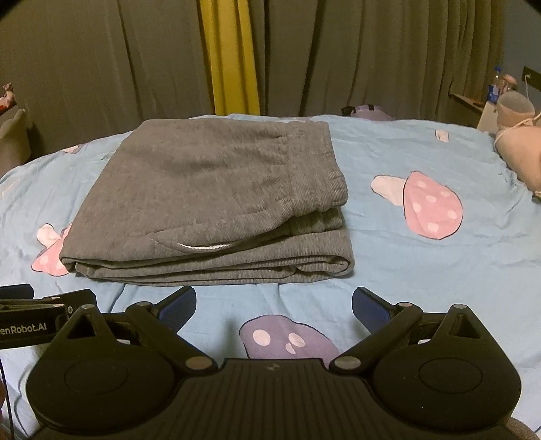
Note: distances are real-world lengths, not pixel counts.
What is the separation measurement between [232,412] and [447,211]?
341 millimetres

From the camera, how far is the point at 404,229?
26.2 cm

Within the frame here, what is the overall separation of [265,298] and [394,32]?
125.0 cm

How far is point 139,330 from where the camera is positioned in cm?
6.9

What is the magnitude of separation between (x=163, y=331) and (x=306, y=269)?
159mm

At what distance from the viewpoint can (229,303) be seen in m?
0.21

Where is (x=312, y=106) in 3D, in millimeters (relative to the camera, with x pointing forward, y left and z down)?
(1096, -186, -594)

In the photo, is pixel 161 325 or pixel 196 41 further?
pixel 196 41

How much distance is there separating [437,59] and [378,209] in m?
1.18

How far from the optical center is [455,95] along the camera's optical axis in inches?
34.60

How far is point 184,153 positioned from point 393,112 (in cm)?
118.2

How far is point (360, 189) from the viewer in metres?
0.31

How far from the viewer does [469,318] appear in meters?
0.07

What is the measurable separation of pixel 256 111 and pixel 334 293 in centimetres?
103.0

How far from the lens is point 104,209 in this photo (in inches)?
9.36

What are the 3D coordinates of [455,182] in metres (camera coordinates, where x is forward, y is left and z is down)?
(0.313, -0.284, -0.075)

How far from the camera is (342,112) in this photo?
1100 mm

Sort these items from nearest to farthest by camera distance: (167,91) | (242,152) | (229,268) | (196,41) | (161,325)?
(161,325)
(229,268)
(242,152)
(196,41)
(167,91)

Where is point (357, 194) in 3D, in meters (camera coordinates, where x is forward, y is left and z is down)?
(0.306, -0.106, -0.046)

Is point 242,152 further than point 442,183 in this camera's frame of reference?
No

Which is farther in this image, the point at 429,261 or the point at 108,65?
the point at 108,65

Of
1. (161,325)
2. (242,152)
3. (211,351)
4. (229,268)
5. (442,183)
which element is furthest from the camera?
(442,183)

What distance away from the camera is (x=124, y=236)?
0.688 feet
